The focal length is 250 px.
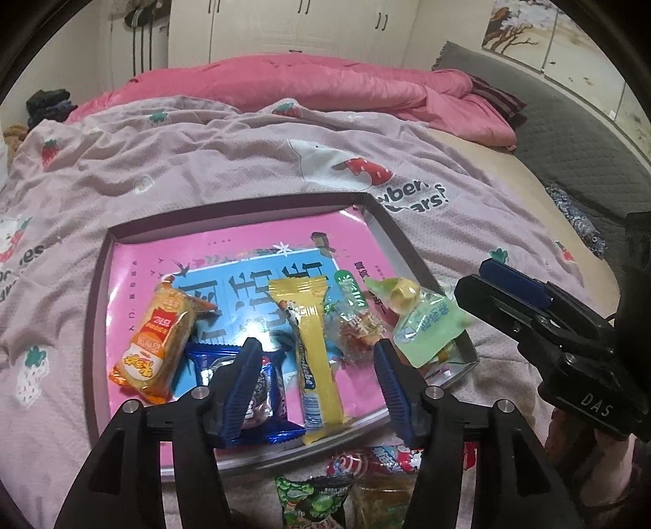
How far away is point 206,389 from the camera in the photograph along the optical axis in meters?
0.076

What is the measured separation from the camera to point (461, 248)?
28.7 cm

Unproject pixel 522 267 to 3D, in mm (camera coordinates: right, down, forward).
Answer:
(314, -18, 297)

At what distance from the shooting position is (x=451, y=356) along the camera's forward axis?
185 millimetres

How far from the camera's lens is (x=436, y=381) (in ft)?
0.591

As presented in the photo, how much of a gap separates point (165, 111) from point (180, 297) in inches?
17.00

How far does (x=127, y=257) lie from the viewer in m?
0.196

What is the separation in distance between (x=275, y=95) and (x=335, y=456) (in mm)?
650

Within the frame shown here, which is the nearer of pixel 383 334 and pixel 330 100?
pixel 383 334

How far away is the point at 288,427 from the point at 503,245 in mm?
368

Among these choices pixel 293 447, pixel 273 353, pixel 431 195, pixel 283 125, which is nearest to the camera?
pixel 293 447

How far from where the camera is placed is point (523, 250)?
0.312 m

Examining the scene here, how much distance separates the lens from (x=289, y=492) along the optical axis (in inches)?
4.52

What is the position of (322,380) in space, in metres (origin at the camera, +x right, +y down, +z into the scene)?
(0.001, 0.061, 0.142)

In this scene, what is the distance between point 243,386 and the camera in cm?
8.7

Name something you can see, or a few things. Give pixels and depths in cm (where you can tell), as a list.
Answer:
- blue cookie packet [265, 402]: 13.5 cm
- shallow pink tray [134, 243]: 20.8 cm
- long yellow bar [315, 358]: 14.5 cm
- clear candy [358, 330]
- green jelly pouch [427, 325]: 18.9 cm
- orange cake packet [156, 346]: 13.7 cm

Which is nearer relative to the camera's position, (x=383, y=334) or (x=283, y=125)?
(x=383, y=334)

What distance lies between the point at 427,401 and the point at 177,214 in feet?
0.832
